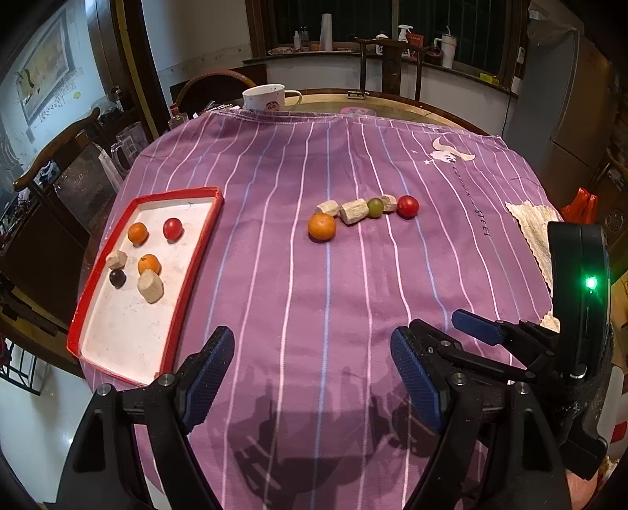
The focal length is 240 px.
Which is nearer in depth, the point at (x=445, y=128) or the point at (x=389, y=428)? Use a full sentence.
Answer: Of the two, the point at (x=445, y=128) and the point at (x=389, y=428), the one nearest the camera is the point at (x=389, y=428).
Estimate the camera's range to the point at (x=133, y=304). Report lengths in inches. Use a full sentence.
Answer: The range from the camera to the point at (x=133, y=304) is 10.2 inches.
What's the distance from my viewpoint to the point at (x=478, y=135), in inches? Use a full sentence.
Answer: The point at (x=478, y=135) sits 19.1 inches from the camera.
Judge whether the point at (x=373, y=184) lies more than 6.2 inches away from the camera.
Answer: Yep.
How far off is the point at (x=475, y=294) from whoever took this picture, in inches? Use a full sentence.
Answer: The camera is separated from the point at (x=475, y=294) by 9.7 inches.
